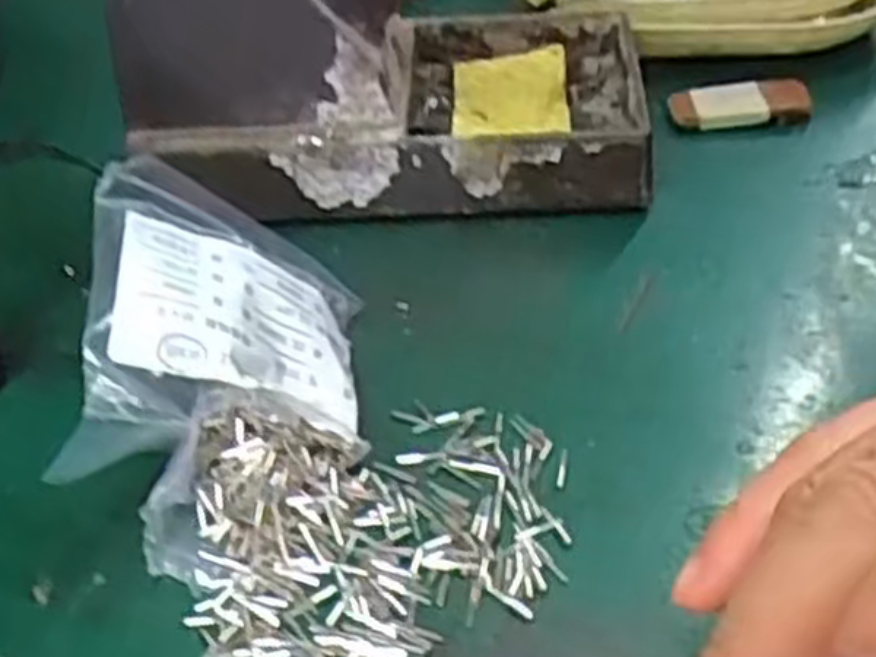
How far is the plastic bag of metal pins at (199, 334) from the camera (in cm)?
26.3
